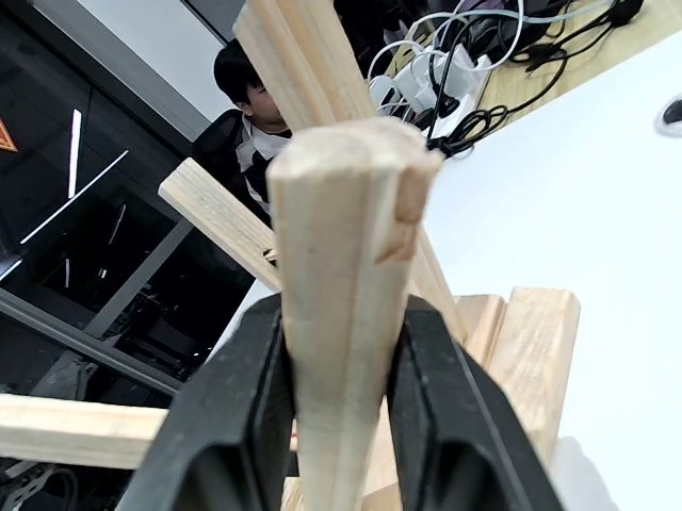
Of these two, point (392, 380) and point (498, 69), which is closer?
point (392, 380)

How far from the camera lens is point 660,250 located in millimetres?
193

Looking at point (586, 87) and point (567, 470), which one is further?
point (586, 87)

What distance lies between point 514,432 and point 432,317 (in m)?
0.027

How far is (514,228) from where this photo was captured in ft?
0.944

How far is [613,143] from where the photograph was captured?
26.6 centimetres

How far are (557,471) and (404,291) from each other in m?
0.170

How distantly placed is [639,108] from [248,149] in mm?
1093

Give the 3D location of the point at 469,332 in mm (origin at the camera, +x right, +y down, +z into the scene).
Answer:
(78, 35, 197)

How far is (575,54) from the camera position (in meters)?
0.398

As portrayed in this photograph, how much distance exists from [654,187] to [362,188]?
27.0 centimetres

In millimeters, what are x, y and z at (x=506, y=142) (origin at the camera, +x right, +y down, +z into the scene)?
(193, -155, 377)

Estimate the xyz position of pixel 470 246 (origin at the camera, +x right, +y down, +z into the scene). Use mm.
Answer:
(126, -27, 313)

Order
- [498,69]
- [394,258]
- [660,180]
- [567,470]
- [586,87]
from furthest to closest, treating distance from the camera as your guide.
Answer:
[498,69], [586,87], [660,180], [567,470], [394,258]

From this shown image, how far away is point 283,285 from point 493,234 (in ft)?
0.937

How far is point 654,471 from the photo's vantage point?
0.139 m

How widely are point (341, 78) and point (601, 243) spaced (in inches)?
8.41

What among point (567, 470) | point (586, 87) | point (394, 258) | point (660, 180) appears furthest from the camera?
point (586, 87)

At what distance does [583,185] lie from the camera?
0.863 ft

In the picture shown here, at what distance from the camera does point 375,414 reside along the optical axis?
3.33 inches

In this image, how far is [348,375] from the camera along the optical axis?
0.074 meters

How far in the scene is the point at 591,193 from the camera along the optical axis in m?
0.253

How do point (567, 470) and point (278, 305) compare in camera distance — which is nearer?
point (278, 305)
